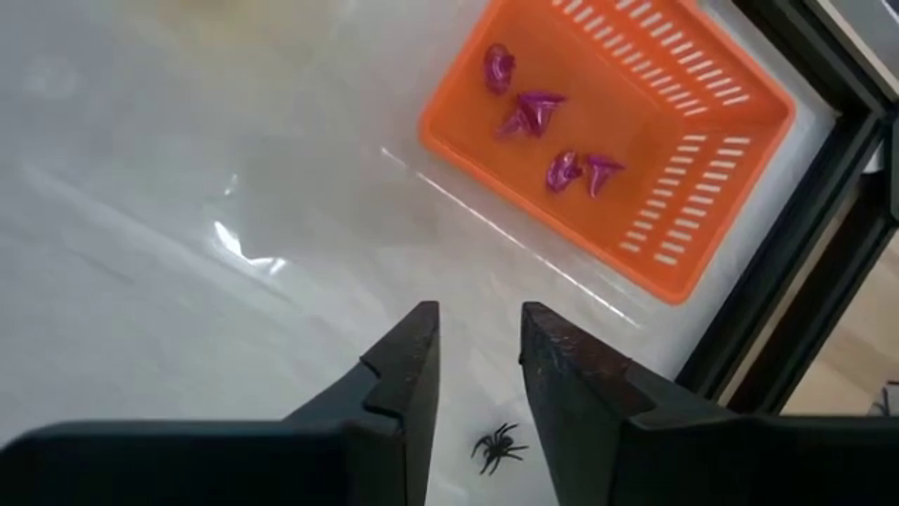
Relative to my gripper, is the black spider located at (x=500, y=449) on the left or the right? right
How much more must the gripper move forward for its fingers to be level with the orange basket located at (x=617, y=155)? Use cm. 16.3
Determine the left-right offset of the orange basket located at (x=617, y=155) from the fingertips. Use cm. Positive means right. 8.4
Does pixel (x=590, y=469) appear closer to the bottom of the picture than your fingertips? yes
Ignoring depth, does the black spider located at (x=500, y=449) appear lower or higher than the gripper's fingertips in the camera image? lower
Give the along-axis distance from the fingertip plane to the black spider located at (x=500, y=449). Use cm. 11.7
